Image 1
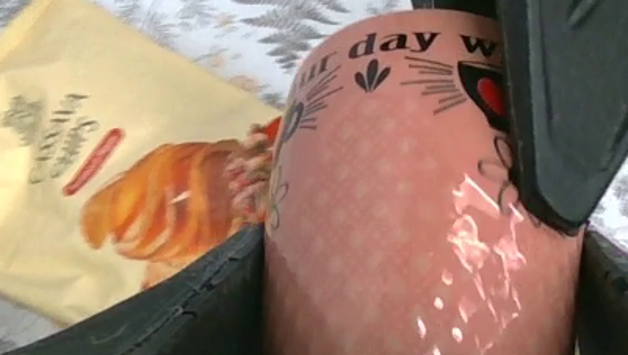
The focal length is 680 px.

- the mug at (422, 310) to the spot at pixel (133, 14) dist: 17.7 inches
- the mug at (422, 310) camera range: 4.0 inches
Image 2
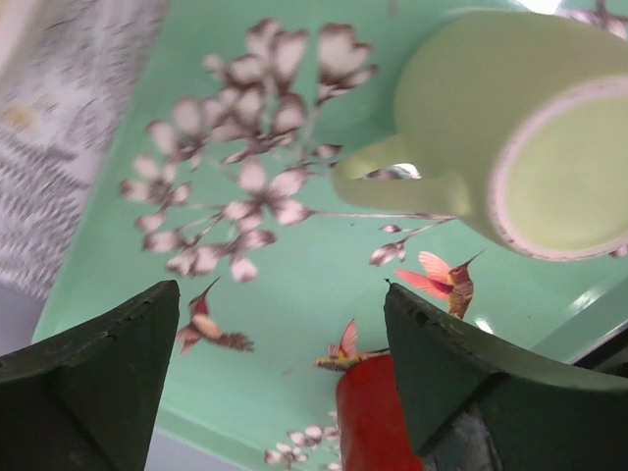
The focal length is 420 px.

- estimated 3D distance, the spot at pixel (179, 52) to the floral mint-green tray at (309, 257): 5.3 inches
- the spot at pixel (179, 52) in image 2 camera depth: 8.1 inches
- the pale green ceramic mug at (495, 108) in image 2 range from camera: 5.1 inches
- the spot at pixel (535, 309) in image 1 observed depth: 4.1 inches
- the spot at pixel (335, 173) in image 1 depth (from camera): 4.6 inches
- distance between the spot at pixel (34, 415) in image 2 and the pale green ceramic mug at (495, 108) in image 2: 5.4 inches
